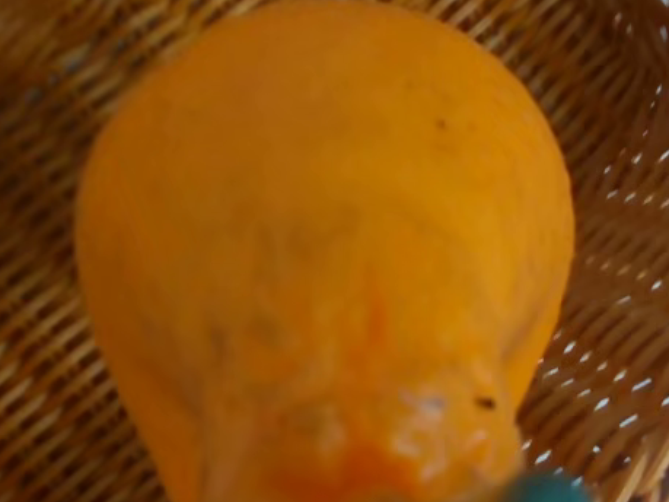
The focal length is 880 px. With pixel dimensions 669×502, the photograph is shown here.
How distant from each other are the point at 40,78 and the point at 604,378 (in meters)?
0.157

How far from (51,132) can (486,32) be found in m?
0.121

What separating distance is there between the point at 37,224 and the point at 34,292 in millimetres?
18

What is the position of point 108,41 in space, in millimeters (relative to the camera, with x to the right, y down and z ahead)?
(-60, -55, 232)

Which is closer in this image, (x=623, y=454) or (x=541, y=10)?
(x=623, y=454)

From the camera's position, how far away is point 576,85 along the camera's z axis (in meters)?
0.251

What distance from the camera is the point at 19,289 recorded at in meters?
0.230

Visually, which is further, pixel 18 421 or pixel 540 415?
pixel 18 421

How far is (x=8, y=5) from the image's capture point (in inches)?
8.12

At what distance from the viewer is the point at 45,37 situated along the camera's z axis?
0.222 metres

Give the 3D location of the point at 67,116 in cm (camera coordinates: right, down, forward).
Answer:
(-7.0, -3.5, 23.1)

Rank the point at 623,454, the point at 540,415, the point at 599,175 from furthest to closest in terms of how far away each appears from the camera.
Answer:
the point at 599,175, the point at 540,415, the point at 623,454

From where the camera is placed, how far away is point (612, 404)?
18.6 cm

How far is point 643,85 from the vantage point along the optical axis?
255 mm

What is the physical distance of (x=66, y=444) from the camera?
233mm

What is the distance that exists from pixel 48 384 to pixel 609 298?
0.143 meters

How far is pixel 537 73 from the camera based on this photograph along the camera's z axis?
0.249 metres

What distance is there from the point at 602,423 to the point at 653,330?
1.03 inches

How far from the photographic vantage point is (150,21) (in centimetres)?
23.3

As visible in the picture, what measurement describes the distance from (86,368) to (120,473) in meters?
0.029

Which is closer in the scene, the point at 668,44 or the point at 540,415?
the point at 540,415

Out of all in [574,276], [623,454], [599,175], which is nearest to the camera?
[623,454]

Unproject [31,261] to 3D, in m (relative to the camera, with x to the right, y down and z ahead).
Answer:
(-0.079, 0.003, 0.230)
